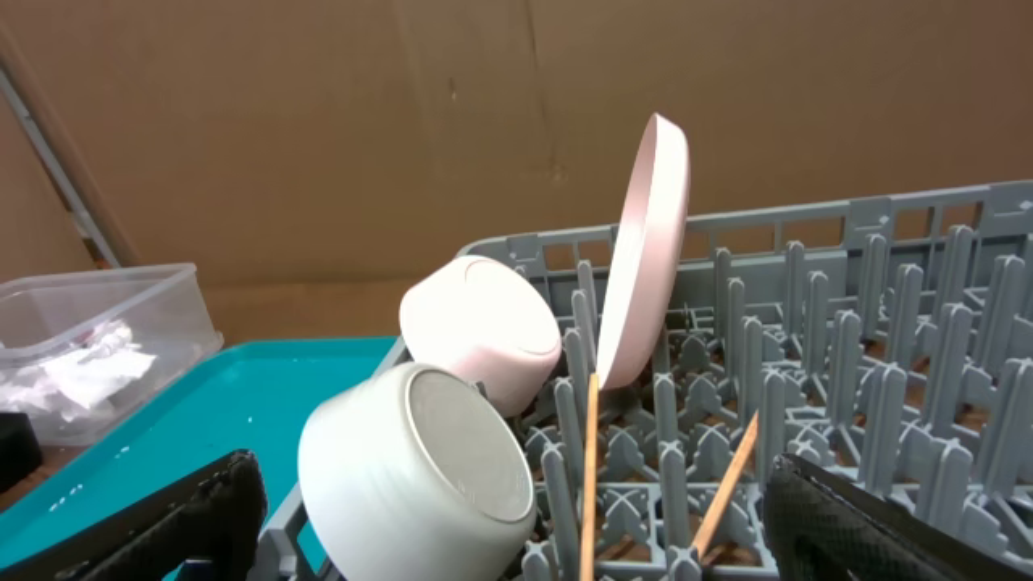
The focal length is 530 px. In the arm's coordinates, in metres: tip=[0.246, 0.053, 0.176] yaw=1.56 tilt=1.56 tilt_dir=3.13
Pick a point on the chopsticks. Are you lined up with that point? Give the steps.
Chopsticks: pixel (588, 468)
Going straight down, the gripper lands: below the image
Error right in the image ≈ 0.016 m
Error up in the image ≈ 0.142 m
Image right, in the arm's axes = (cos(yaw), sin(yaw)) = (cos(1.56), sin(1.56)) = (0.011, 1.000)
Image up, in the arm's axes = (-sin(yaw), cos(yaw)) = (-1.000, 0.011)
Move = error right × image right + error up × image up = 0.016 × (0.011, 1.000) + 0.142 × (-1.000, 0.011) = (-0.142, 0.018) m
Target = tip + move = (0.246, 0.053) + (-0.142, 0.018) = (0.104, 0.071) m
Length of the move = √((-0.142)² + 0.018²) = 0.143 m
Lined up (within 0.02 m)? 0.143 ≥ 0.02, so no
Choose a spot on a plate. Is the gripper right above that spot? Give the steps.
Plate: pixel (648, 257)
Going straight down, the gripper lands: below the image
Error right in the image ≈ 0.063 m
Error up in the image ≈ 0.182 m
Image right, in the arm's axes = (cos(yaw), sin(yaw)) = (cos(1.56), sin(1.56)) = (0.011, 1.000)
Image up, in the arm's axes = (-sin(yaw), cos(yaw)) = (-1.000, 0.011)
Move = error right × image right + error up × image up = 0.063 × (0.011, 1.000) + 0.182 × (-1.000, 0.011) = (-0.181, 0.065) m
Target = tip + move = (0.246, 0.053) + (-0.181, 0.065) = (0.065, 0.118) m
Length of the move = √((-0.181)² + 0.065²) = 0.192 m
Lined up (within 0.02 m)? 0.192 ≥ 0.02, so no
